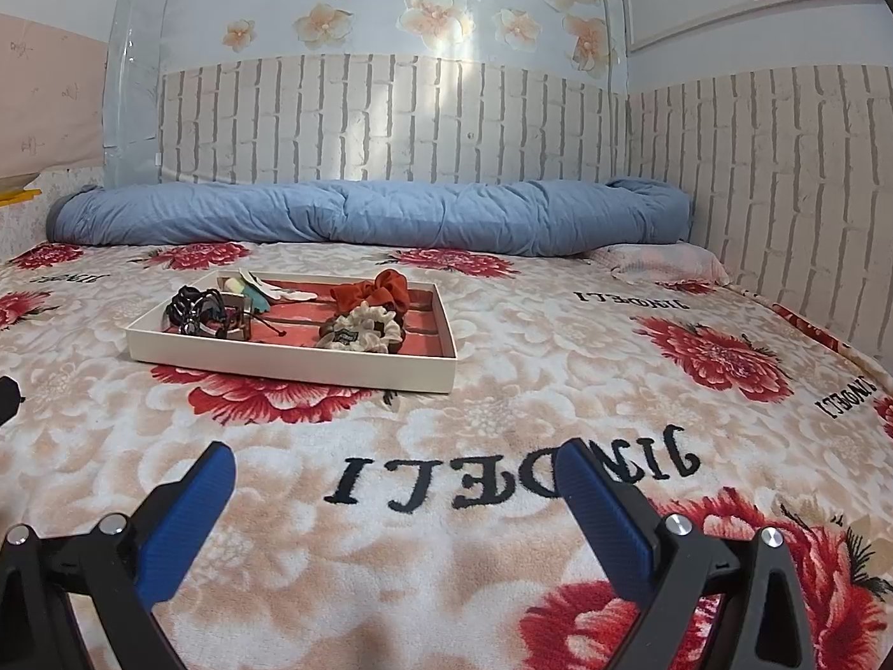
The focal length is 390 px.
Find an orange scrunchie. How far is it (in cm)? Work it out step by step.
Location: (386, 289)
Edges: (330, 291), (407, 291)
Span in the image = 407 − 330 = 77 px
Actual span ≈ 9.9 cm
Distance = focal length × actual span / span in the image = 390 × 9.9 / 77 = 50.1 cm
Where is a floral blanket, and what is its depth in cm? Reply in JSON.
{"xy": [393, 574], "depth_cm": 16.3}
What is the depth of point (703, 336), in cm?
49.9
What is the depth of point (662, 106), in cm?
96.9
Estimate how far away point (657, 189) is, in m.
0.913
